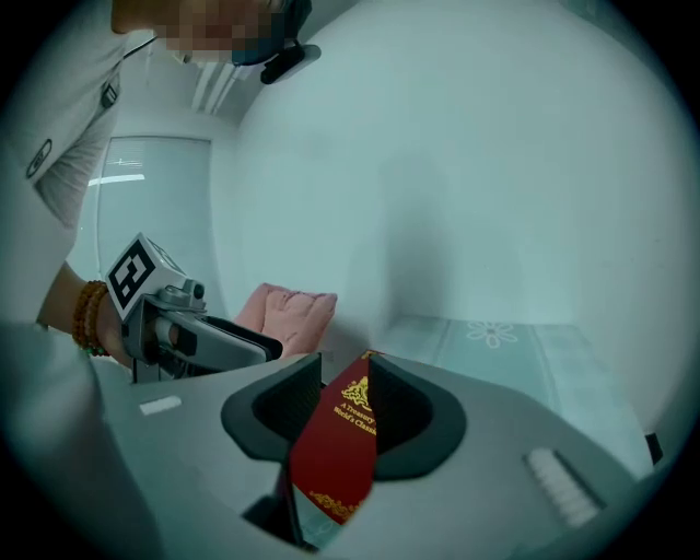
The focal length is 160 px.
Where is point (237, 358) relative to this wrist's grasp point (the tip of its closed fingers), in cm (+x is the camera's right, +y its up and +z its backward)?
(-8.3, -1.2, -0.4)

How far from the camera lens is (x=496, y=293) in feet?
1.376

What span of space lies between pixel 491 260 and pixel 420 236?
247 mm

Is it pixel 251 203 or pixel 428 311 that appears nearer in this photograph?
pixel 428 311

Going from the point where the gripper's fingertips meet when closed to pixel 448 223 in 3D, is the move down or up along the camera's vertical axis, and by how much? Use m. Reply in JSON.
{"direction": "up", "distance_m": 0.230}

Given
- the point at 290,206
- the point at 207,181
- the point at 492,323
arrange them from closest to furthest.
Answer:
the point at 492,323
the point at 290,206
the point at 207,181

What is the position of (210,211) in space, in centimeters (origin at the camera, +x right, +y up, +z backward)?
(-142.3, 67.5, -132.6)

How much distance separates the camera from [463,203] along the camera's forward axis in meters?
0.438

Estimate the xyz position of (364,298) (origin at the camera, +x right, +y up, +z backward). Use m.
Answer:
(0.066, -0.091, -0.728)

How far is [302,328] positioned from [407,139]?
0.768 meters

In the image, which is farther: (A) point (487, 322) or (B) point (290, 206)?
(B) point (290, 206)

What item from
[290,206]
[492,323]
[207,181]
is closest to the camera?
[492,323]

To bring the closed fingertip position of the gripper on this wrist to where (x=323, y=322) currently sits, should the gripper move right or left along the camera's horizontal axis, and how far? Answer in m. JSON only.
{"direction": "left", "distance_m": 0.074}

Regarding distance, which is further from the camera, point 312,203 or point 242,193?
point 242,193

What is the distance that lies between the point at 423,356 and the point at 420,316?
221 millimetres

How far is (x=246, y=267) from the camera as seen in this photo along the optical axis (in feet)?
4.571

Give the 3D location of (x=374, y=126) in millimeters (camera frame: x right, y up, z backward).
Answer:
(105, 643, -552)

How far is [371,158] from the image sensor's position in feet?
1.958

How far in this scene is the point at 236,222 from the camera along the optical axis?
1.458m

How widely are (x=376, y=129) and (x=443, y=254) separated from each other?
579 mm

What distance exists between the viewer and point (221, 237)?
1454mm

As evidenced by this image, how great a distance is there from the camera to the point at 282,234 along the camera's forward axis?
1.012 m

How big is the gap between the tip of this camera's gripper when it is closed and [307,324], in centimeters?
42.2

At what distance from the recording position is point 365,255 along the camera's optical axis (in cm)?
70.1

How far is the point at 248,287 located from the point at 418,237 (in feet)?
4.893

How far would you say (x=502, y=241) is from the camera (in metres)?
0.386

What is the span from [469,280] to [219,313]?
209.8 centimetres
